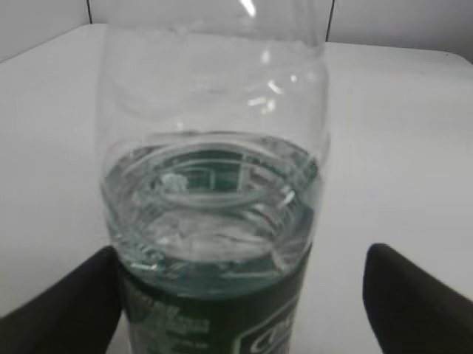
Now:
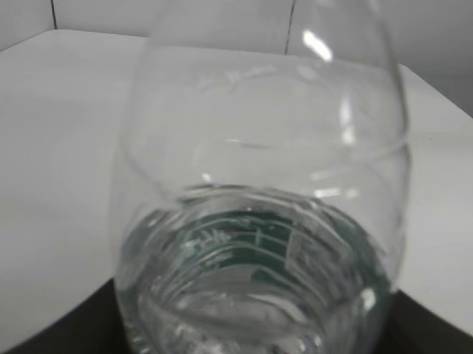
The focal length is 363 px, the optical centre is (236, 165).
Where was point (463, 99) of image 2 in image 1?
out of view
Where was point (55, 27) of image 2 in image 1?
[90, 22]
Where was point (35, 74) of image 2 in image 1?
[62, 72]
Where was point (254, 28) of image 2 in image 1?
[289, 16]
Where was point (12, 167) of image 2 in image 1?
[23, 170]
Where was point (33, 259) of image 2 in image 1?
[25, 276]
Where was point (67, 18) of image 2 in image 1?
[100, 12]
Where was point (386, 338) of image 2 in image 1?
on the gripper
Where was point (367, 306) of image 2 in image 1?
on the gripper
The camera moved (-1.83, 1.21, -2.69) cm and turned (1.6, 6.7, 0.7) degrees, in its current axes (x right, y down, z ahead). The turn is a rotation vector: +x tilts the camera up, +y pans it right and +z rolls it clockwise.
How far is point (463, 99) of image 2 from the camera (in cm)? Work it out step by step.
In image 1: out of view, so can't triangulate
Estimated depth ~ 66.8 cm
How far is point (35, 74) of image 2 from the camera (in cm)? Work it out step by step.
In image 1: (62, 72)
Lens distortion: small
Corrected for the turn = (62, 72) rotated by (-1.6, -6.7, -0.7) degrees = (7, 79)
Parallax in x = 7 - 35 = -28 px
Pixels from centre = 7 - 236 = -229 px
Depth = (focal length * move right - pixels from centre * move ahead) / parallax = (363 * (-1.83) - (-229) * (-2.69)) / (-28) = (-664.29 - 616.01) / (-28) = -1280.3 / (-28) = 45.7 cm
